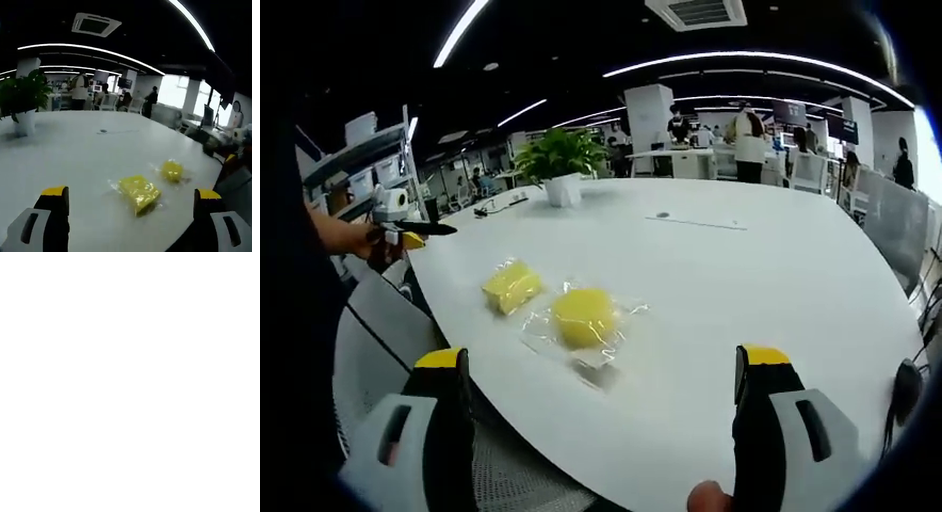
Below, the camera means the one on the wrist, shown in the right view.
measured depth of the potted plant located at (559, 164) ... 802 mm
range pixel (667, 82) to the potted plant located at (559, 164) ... 5761 mm
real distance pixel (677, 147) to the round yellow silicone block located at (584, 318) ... 4048 mm
